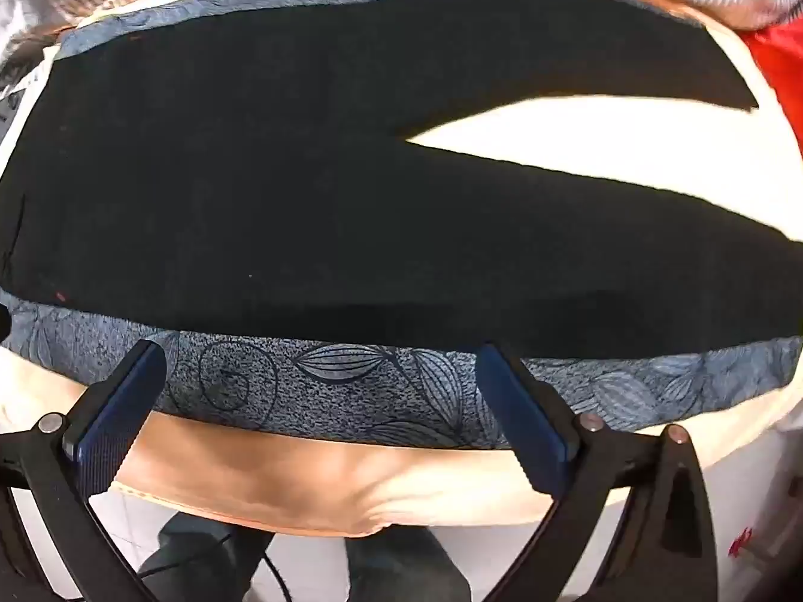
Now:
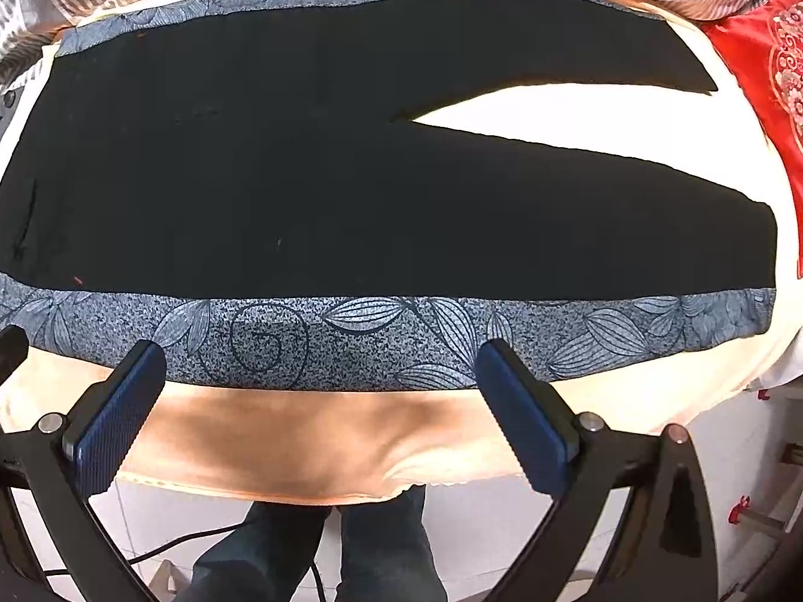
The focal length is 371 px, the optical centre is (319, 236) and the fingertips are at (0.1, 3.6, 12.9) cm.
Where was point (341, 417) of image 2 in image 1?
[311, 460]
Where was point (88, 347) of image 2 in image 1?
[67, 366]
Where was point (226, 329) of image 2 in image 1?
[195, 363]
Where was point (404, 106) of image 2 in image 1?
[405, 121]
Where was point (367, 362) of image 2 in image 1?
[338, 413]
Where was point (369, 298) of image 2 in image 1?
[346, 345]
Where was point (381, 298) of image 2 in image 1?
[359, 346]
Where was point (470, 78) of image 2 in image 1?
[485, 89]
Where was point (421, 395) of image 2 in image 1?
[395, 450]
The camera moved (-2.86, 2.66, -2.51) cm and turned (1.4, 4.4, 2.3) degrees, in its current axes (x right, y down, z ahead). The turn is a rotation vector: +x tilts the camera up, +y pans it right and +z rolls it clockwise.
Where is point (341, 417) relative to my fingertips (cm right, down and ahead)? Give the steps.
Match in image 1: (311, 460)
Lens distortion: too large to triangulate
Estimated depth ≈ 21.4 cm
Right of the camera ≈ 1.4 cm
Down from the camera ≈ 11.4 cm
Offset = (right, down, depth) − fingertips = (1.4, 11.4, 21.4) − (0.1, 3.6, 12.9) = (1.3, 7.8, 8.5) cm
Would closing now pinch that exact spot? no
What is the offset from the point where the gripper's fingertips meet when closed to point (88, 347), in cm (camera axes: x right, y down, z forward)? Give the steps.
Match in image 1: (67, 366)
Lens distortion: too large to triangulate
Estimated depth ≈ 22.0 cm
Right of the camera ≈ -16.6 cm
Down from the camera ≈ 8.0 cm
Offset = (right, down, depth) − fingertips = (-16.6, 8.0, 22.0) − (0.1, 3.6, 12.9) = (-16.7, 4.4, 9.1) cm
Would closing now pinch that exact spot? no
